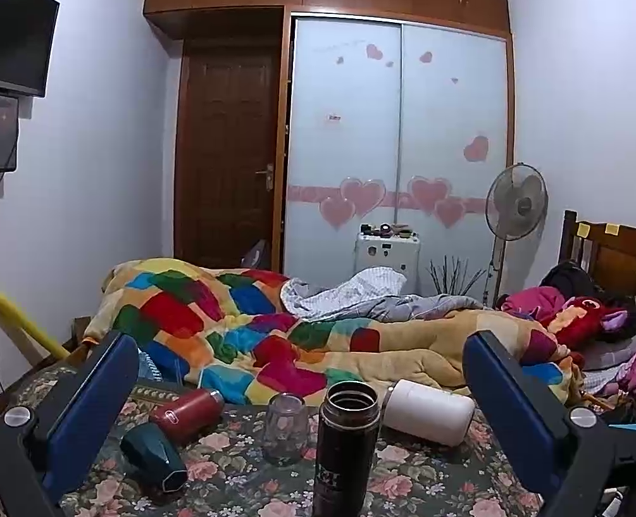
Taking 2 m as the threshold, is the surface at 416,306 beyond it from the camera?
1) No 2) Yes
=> 1
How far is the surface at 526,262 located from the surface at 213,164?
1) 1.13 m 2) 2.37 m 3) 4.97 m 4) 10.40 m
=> 2
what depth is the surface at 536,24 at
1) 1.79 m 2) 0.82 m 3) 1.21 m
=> 1
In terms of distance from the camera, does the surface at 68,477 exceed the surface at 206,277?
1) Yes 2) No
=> 2
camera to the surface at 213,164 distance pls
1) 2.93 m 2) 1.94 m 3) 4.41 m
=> 1
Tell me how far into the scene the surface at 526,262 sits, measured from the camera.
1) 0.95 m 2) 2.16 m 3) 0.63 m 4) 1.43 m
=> 2
